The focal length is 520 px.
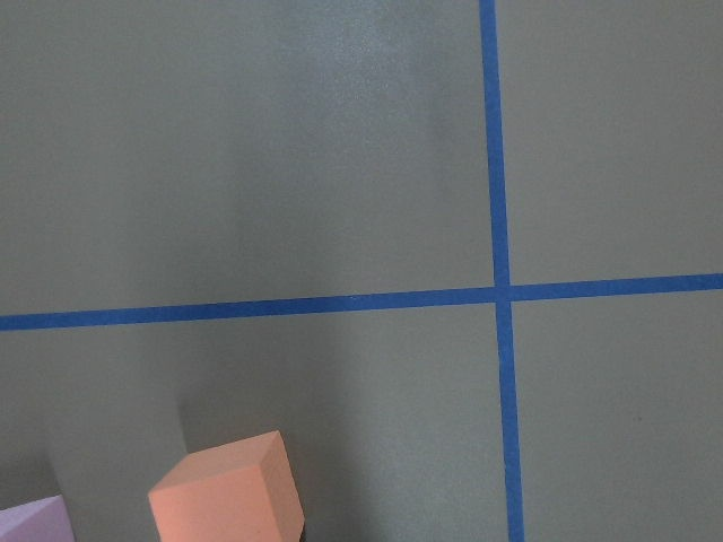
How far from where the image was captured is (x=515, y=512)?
13.16 inches

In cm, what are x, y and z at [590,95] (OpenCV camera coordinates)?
(14.3, -10.9, 32.7)

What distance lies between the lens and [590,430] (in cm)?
33.2

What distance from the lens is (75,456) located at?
0.34 meters

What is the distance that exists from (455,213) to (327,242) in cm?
8.4

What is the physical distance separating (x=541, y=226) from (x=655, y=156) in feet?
0.27

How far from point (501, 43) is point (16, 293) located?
350 mm

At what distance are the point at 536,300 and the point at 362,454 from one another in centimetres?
14.9

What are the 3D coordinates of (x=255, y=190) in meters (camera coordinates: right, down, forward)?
(-0.068, -0.051, 0.334)

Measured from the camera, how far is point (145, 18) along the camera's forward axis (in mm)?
333

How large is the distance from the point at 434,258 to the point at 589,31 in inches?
6.76

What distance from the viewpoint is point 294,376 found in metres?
0.34

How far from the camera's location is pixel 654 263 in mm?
328

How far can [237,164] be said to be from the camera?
1.094 feet

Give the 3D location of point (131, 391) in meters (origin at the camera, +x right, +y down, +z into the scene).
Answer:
(-0.150, 0.080, 0.339)

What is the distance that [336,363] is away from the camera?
335mm

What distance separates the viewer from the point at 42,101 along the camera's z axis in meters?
0.34

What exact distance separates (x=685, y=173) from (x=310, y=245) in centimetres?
24.0
